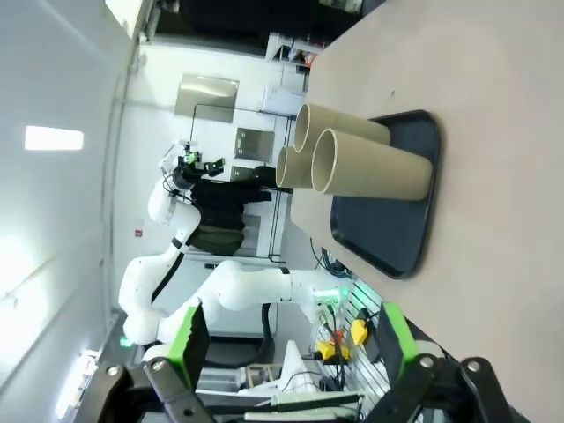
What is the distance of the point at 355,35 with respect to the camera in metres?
0.70

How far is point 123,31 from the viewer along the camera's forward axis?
10.410 feet

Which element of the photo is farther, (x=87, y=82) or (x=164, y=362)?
(x=87, y=82)

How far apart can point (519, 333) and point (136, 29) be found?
4770 mm

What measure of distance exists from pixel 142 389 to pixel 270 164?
13.747ft

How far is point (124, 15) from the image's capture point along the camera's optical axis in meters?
3.23

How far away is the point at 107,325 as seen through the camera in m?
4.08

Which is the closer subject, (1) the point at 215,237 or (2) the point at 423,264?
(2) the point at 423,264

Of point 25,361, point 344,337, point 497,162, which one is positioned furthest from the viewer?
point 25,361

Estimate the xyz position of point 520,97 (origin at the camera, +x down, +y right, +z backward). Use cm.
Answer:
(-13.5, 25.8, -26.2)

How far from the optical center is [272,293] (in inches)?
37.84

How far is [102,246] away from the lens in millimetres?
3748

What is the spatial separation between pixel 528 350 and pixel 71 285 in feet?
12.14

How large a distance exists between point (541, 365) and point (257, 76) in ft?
14.35

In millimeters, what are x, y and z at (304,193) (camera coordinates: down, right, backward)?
(-87, 64, -1005)

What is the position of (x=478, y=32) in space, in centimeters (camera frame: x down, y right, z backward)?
(-24.9, 25.6, -31.2)

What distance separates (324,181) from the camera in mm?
436

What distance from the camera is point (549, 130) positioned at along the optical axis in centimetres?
22.8

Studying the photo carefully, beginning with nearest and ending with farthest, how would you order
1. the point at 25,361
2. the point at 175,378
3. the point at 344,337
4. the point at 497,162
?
1. the point at 175,378
2. the point at 497,162
3. the point at 344,337
4. the point at 25,361

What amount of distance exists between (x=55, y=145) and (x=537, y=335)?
3.22 m

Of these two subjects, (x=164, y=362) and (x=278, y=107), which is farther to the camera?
(x=278, y=107)

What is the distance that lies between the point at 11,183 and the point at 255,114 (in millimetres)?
3066

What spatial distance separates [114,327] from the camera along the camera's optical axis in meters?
4.08
